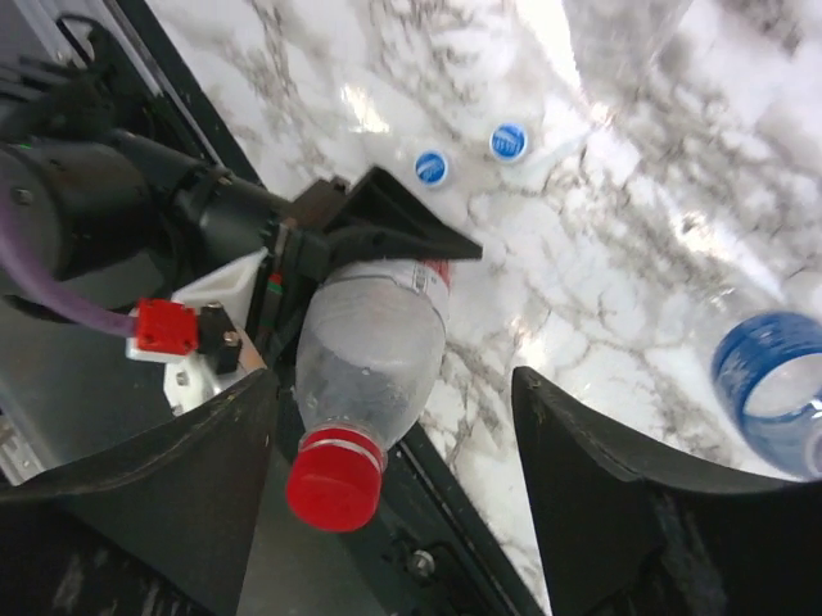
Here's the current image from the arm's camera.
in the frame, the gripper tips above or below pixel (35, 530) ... Above
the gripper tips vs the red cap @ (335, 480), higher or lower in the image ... Higher
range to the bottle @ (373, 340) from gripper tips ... 6 centimeters
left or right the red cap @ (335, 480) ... Left
